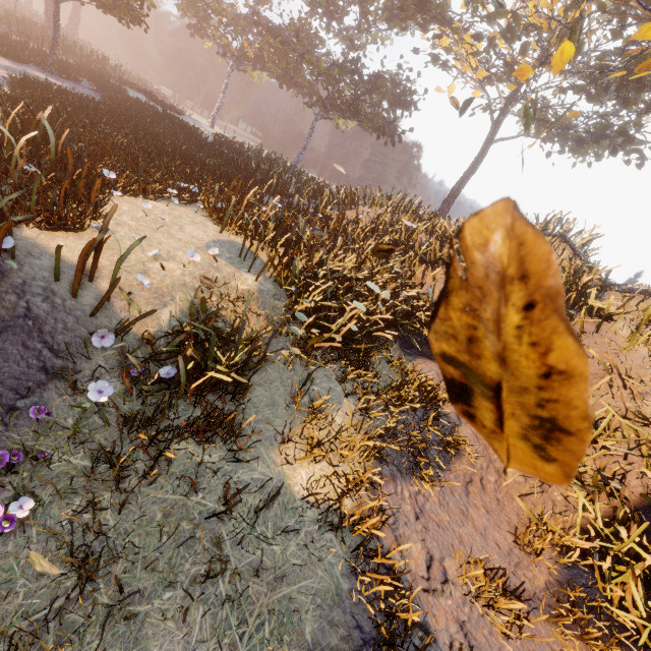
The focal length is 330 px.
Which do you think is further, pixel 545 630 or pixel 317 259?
pixel 317 259

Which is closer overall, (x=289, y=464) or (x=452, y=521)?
(x=289, y=464)

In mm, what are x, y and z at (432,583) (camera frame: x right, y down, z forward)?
(1480, 3556, 4488)

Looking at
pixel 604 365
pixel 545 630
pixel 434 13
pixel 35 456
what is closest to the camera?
pixel 35 456

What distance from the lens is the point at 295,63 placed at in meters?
28.7

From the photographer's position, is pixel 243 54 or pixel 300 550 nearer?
pixel 300 550

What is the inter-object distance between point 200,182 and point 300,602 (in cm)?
1040

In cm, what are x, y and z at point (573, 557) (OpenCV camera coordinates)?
(403, 378, 529)

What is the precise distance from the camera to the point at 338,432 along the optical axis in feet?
15.9

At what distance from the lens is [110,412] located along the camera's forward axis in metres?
3.95

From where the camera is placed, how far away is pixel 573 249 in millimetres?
11734

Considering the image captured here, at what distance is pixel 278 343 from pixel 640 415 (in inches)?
299

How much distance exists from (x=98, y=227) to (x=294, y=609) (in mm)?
5672

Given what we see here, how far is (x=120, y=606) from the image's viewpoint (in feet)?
9.00

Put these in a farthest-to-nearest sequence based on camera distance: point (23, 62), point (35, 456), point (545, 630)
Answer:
point (23, 62) > point (545, 630) > point (35, 456)

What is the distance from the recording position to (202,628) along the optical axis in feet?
9.41

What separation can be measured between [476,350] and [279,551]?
396 centimetres

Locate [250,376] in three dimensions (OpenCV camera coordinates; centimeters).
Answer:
(-116, 80, 505)

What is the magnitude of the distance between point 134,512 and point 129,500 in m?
0.13

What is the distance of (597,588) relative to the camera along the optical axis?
502cm

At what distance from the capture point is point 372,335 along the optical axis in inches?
353

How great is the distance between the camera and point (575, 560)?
535 cm

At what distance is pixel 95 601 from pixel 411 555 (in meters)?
3.85
